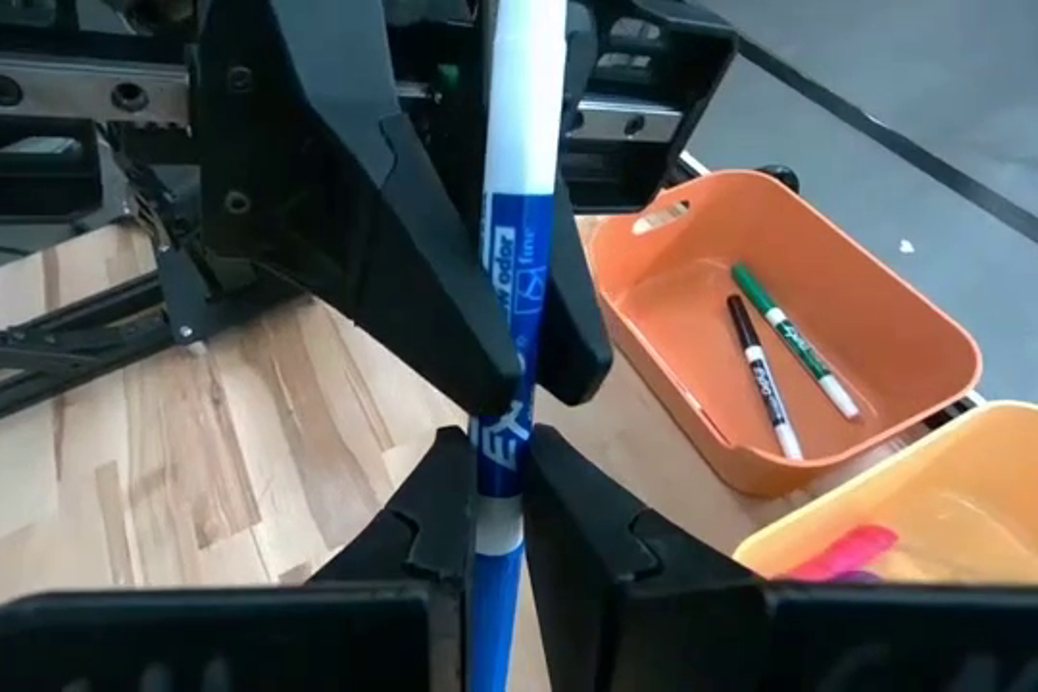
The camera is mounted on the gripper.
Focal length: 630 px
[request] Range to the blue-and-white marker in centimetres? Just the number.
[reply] 7.8
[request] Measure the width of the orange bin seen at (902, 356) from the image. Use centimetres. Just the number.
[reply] 15.1
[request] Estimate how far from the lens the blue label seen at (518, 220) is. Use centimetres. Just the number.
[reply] 8.5
